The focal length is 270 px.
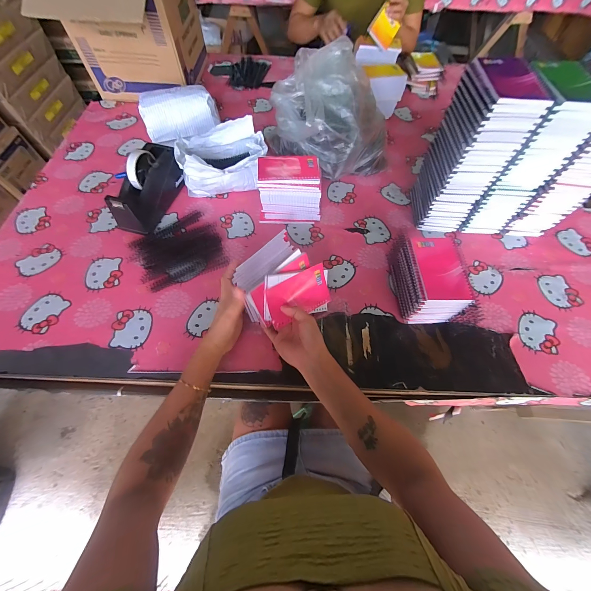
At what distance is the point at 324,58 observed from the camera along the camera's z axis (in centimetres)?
61.6

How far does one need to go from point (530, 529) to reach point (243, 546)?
1595mm

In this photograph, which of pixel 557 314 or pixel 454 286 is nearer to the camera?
pixel 454 286

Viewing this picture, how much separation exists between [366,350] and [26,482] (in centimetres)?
160.2

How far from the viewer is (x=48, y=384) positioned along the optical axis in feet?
1.578

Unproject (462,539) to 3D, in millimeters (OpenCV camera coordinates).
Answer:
(184, 268, 300)

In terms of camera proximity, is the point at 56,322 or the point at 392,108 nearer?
the point at 56,322

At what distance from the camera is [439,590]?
0.195 m

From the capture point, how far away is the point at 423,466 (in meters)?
0.356

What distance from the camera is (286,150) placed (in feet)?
2.374

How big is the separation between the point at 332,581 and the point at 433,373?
0.367 metres

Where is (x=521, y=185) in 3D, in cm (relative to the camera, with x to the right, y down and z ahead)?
(44.5, -21.7, 53.5)

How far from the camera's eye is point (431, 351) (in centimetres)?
51.0

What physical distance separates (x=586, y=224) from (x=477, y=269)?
356mm

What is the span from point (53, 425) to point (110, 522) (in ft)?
4.538

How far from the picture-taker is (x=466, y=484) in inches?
46.54

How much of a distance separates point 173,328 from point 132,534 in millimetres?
301

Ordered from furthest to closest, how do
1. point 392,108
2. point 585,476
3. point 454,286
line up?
1. point 585,476
2. point 392,108
3. point 454,286

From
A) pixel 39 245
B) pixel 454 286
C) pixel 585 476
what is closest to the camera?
pixel 454 286

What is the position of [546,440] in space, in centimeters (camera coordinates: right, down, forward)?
(119.7, 69.0, 129.7)

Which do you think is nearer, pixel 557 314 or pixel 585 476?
pixel 557 314

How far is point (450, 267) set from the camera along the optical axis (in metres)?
0.480

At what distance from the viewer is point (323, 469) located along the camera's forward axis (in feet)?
1.727
